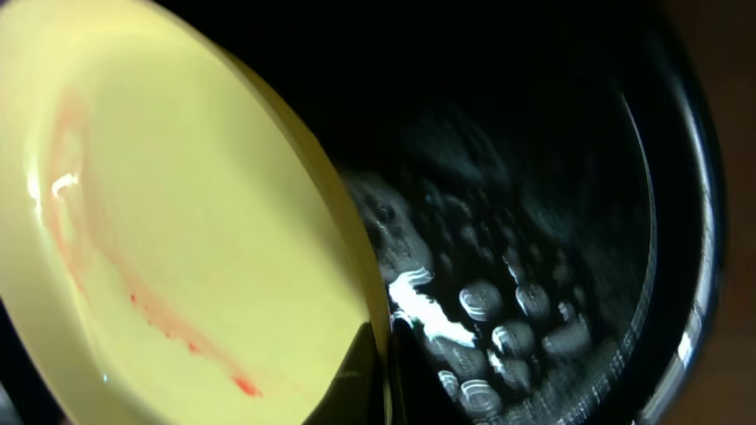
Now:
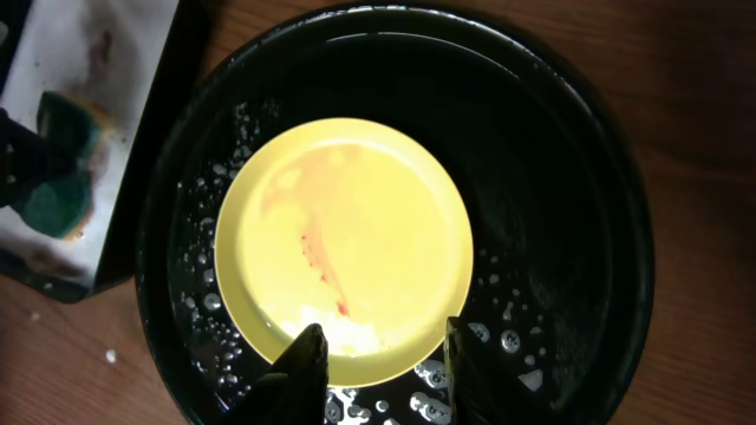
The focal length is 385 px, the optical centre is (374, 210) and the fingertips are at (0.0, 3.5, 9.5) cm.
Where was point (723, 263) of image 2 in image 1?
out of view
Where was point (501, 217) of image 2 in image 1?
[454, 143]
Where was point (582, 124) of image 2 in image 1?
out of view
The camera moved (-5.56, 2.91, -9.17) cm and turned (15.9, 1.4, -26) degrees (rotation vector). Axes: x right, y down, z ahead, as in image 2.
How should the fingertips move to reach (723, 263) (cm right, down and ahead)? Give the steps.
Match in image 1: out of view, so can't triangulate
Depth ≈ 23.5 cm
Right of the camera ≈ 21.6 cm
Down from the camera ≈ 3.3 cm
From the fingertips = (right, down, depth) − fingertips = (21.6, 3.3, 23.5) − (0.0, 3.5, 9.5) = (21.6, -0.2, 14.0) cm
Would closing now pinch that exact spot? no
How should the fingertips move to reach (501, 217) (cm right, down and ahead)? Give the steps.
Match in image 1: (454, 143)
Lens distortion: small
Corrected for the turn = (454, 143) rotated by (-15.9, -1.4, 26) degrees = (442, 287)
Shift in y = 287 − 217 = 70 px
Pixels from centre = 287 − 210 = 77 px
Depth = (focal length × move down − pixels from centre × move ahead) / shift = (385 × 2.91 − 77 × (-9.17)) / 70 = (1120.35 − (-706.09)) / 70 = 1826.44 / 70 = 26.1 cm
Right of the camera = (x − centre x) × depth / focal length = (501 − 374) × 26.1 / 385 = 8.6 cm
Down from the camera = (y − centre y) × depth / focal length = (217 − 210) × 26.1 / 385 = 0.5 cm
From the fingertips = (right, down, depth) − fingertips = (8.6, 0.5, 26.1) − (0.0, 3.5, 9.5) = (8.6, -3.0, 16.6) cm
Would closing now pinch that exact spot? no
